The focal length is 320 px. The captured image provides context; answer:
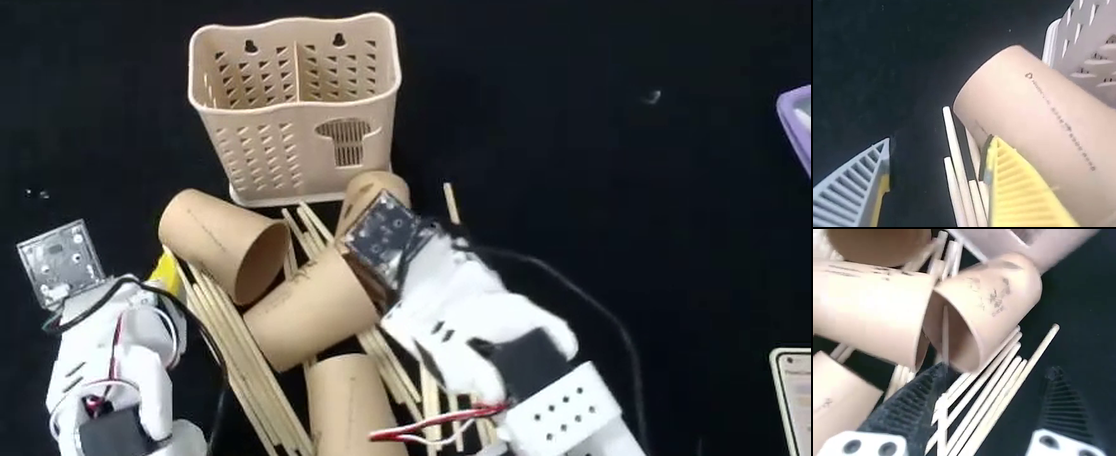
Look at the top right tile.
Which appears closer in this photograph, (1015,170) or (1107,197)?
(1015,170)

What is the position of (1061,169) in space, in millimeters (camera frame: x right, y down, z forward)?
(41, 23, 144)

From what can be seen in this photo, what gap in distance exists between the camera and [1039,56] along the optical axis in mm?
232

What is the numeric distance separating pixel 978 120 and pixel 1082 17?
8.4cm

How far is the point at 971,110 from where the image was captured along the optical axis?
172 millimetres

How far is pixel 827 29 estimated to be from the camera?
0.21 meters

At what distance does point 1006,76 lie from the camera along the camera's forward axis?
163mm

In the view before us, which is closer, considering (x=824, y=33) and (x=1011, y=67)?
(x=1011, y=67)

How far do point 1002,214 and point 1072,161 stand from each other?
0.197 ft

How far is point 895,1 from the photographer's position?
0.23 metres

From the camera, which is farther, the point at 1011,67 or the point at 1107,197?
the point at 1011,67

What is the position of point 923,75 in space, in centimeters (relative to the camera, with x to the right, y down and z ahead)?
(-2.7, -2.5, 21.1)

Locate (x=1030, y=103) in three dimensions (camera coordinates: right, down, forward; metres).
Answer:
(0.031, -0.005, 0.155)

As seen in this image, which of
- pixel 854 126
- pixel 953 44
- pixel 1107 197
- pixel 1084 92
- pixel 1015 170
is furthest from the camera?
pixel 953 44

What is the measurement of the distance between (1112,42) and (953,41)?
101mm

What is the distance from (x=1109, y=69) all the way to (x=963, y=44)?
0.303ft

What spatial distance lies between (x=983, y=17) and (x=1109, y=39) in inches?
3.92

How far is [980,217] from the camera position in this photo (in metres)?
0.18

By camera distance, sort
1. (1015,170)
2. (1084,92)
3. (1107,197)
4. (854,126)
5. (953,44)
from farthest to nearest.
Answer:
(953,44) → (854,126) → (1084,92) → (1107,197) → (1015,170)

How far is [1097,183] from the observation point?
0.456ft

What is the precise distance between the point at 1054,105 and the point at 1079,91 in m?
0.02

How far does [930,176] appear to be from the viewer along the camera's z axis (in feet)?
0.61

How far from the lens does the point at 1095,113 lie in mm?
153
